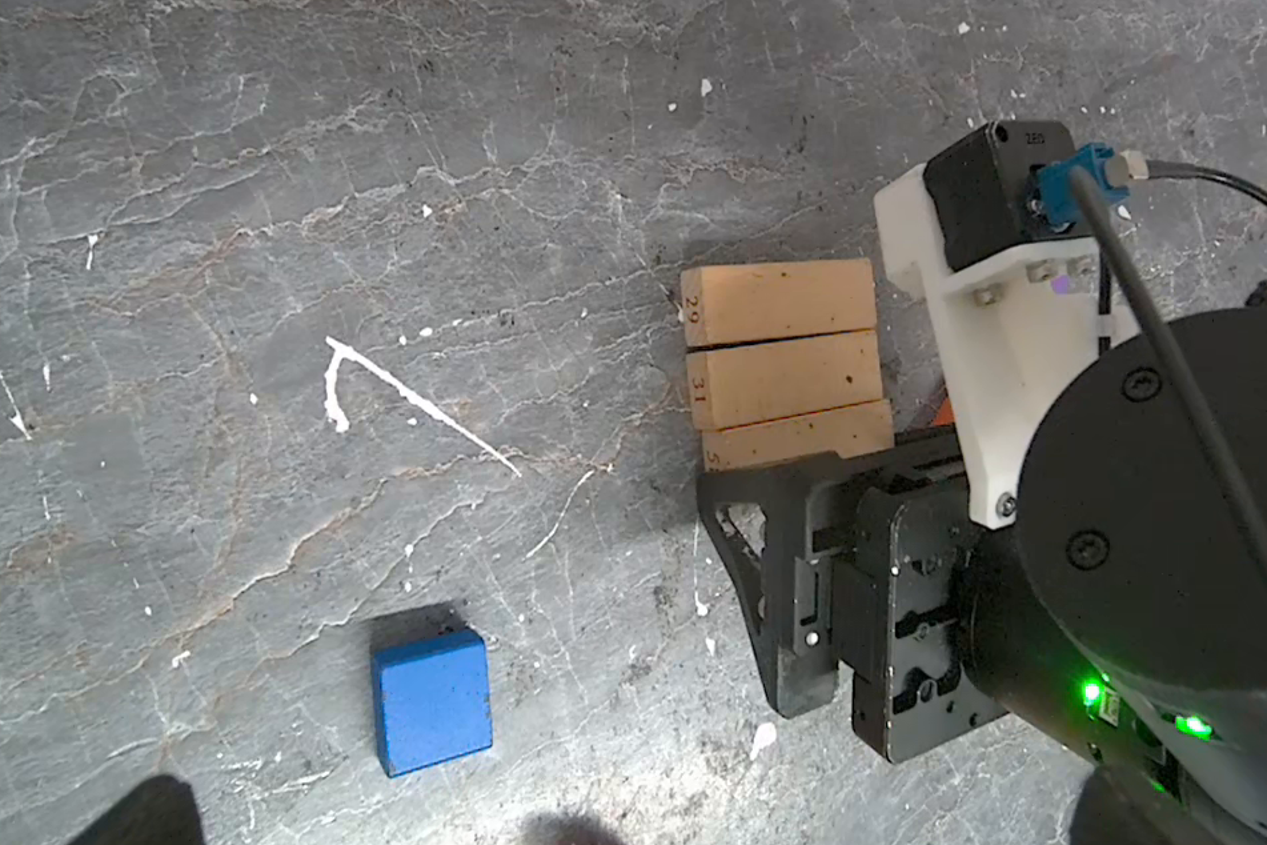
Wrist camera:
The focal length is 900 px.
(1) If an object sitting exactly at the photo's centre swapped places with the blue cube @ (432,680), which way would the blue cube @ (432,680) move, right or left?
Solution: Right.
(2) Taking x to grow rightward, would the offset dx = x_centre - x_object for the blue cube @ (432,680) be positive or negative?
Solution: Positive.
